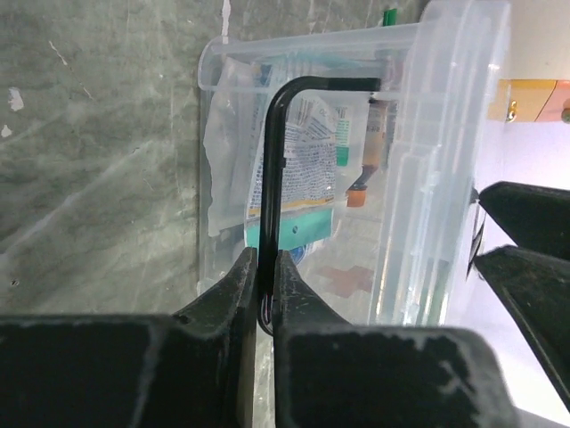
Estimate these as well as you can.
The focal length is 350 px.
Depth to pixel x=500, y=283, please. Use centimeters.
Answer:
12.7 cm
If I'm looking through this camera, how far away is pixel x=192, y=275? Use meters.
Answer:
0.204 m
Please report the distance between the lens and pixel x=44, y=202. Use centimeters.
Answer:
12.7 cm
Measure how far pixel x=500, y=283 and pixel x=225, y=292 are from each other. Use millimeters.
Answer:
101 mm
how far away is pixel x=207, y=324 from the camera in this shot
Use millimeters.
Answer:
74 mm
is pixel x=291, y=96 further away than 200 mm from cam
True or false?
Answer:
False
